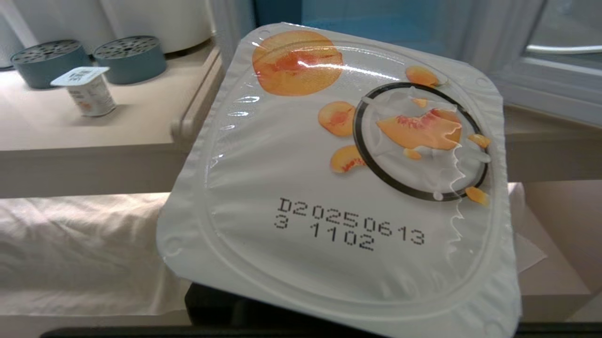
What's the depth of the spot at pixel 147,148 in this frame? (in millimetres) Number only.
428
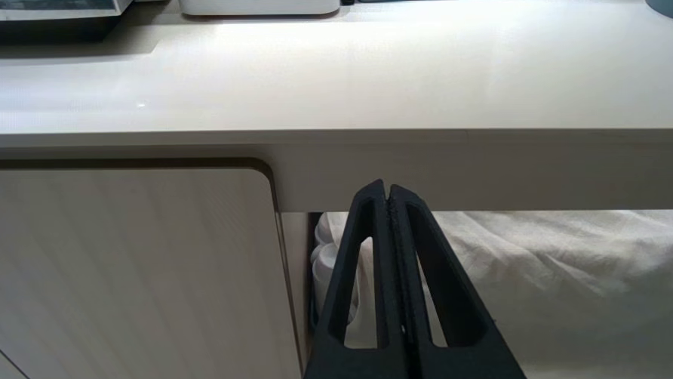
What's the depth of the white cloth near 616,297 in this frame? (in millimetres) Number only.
728
